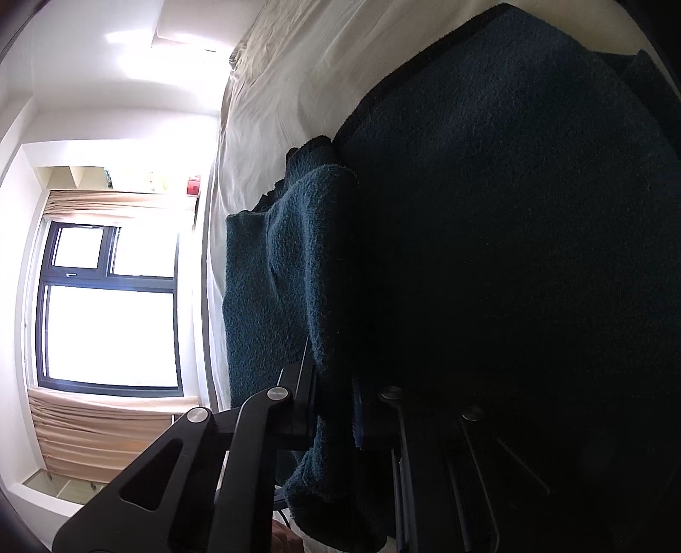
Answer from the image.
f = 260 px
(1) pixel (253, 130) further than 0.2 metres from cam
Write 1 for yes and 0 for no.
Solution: 1
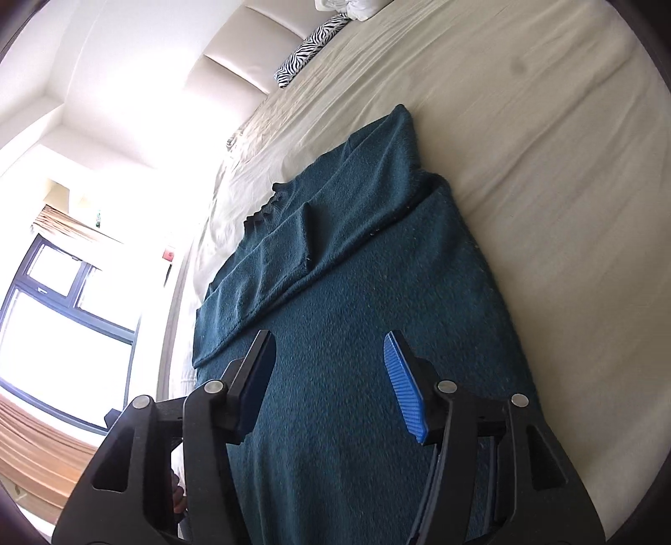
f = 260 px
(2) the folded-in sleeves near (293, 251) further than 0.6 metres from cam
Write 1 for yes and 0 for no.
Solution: 0
